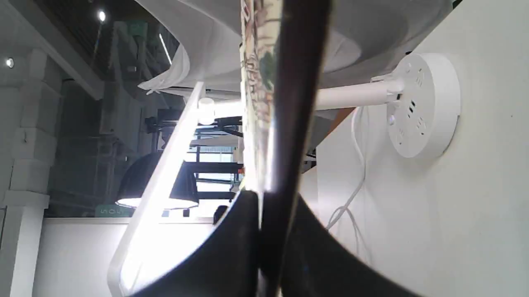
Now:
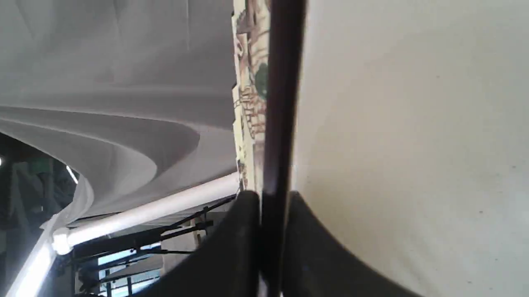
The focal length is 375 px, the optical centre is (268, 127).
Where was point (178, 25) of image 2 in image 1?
out of view
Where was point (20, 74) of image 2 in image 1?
out of view
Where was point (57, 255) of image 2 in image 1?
[198, 124]
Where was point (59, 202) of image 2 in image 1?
[148, 66]
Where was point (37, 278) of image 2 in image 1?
[185, 143]
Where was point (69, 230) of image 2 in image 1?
[214, 102]
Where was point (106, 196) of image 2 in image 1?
[199, 71]
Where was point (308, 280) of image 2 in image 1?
on the gripper
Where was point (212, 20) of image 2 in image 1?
out of view
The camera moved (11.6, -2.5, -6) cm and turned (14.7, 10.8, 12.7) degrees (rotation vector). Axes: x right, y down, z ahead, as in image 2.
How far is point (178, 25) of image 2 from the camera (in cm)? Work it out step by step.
Match in image 1: out of view, so can't triangulate
Depth ≈ 141.3 cm
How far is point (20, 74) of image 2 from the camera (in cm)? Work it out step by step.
Match in image 1: out of view, so can't triangulate
Depth ≈ 144.2 cm
